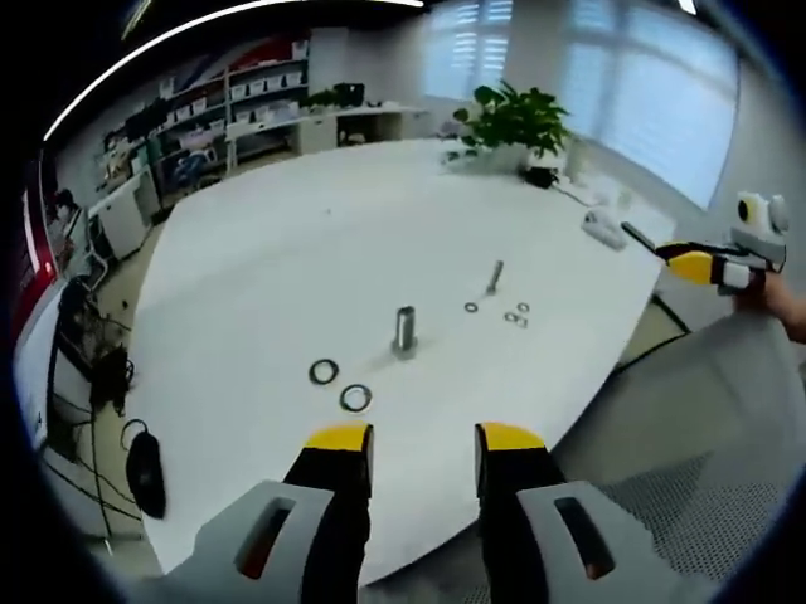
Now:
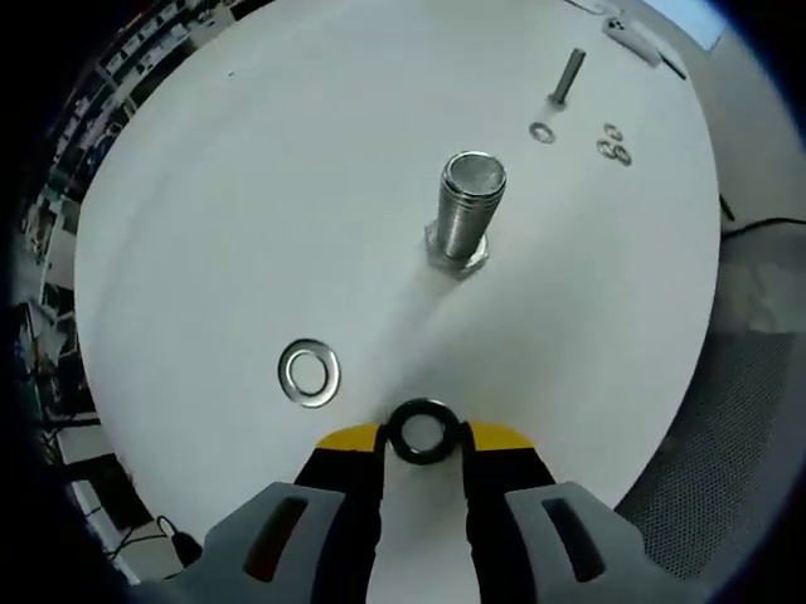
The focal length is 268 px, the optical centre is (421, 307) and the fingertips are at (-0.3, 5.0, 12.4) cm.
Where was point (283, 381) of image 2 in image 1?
[310, 372]
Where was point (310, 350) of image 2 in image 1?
[329, 364]
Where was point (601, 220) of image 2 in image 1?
[486, 353]
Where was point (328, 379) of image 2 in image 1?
[333, 377]
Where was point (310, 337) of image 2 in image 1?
[330, 359]
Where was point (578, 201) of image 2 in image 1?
[475, 342]
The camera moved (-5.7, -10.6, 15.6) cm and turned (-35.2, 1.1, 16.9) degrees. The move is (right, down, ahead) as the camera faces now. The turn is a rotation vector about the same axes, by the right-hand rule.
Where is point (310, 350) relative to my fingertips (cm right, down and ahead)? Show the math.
Match in image 1: (329, 364)
Lens distortion: too large to triangulate
Depth by eye: about 13.2 cm
Right of the camera: about -5.9 cm
Down from the camera: about 2.3 cm
From the fingertips = (right, down, depth) - fingertips = (-5.9, 2.3, 13.2) - (-0.3, 5.0, 12.4) = (-5.6, -2.7, 0.8) cm
Would closing now pinch that exact spot? no
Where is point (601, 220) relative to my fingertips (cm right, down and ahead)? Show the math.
Match in image 1: (486, 353)
Lens distortion: too large to triangulate
Depth by eye: about 13.8 cm
Right of the camera: about 11.6 cm
Down from the camera: about -5.6 cm
From the fingertips = (right, down, depth) - fingertips = (11.6, -5.6, 13.8) - (-0.3, 5.0, 12.4) = (11.9, -10.6, 1.4) cm
Would closing now pinch that exact spot? no
